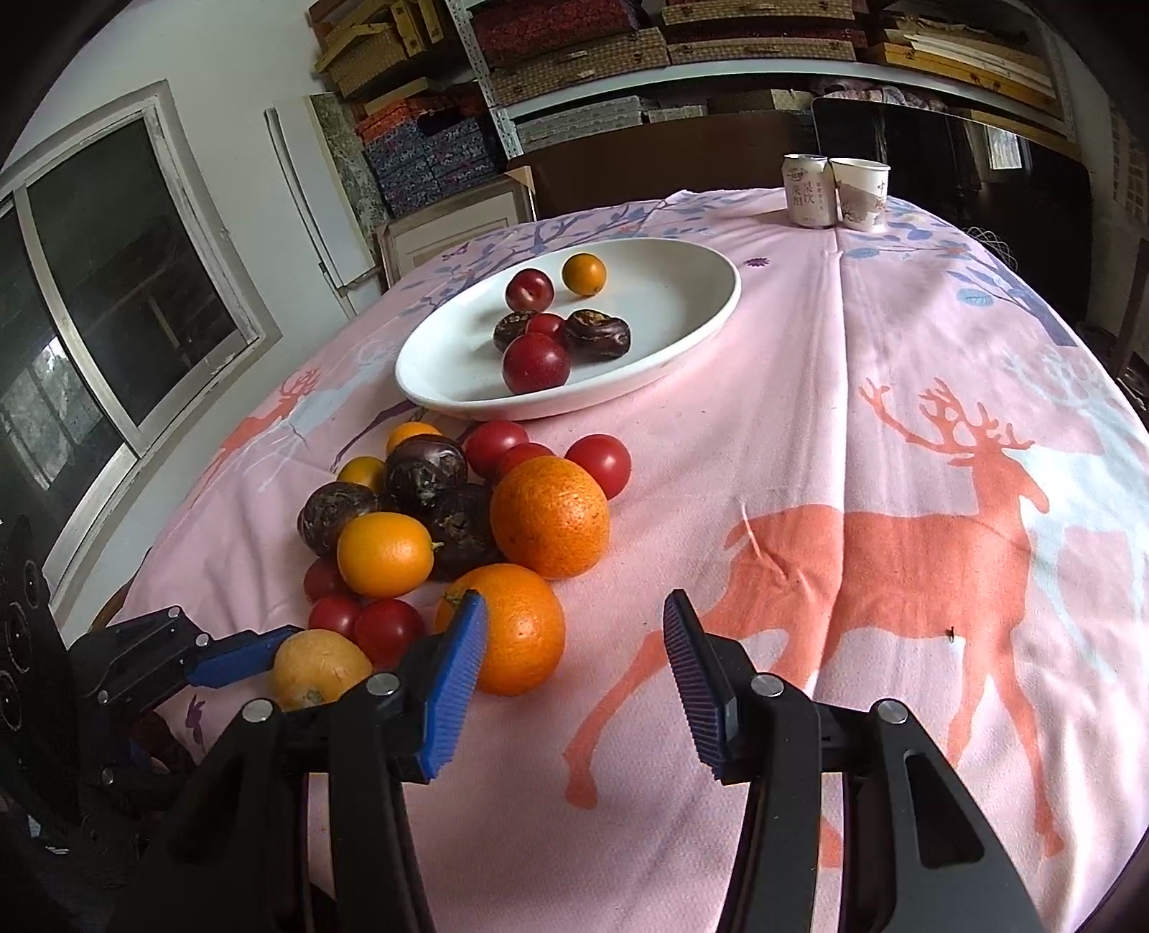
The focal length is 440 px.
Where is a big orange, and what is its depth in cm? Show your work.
Location: (524, 610)
Endpoints: (468, 573), (545, 680)
Span in the image = √((545 − 468)² + (680 − 573)²) = 132 px
Actual span ≈ 4.3 cm
Depth = focal length × actual span ÷ span in the image = 440 × 4.3 ÷ 132 = 14.3 cm
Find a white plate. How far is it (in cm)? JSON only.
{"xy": [676, 293], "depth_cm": 31.5}
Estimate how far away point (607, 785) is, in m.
0.108
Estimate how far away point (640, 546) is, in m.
0.174
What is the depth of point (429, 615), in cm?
17.4
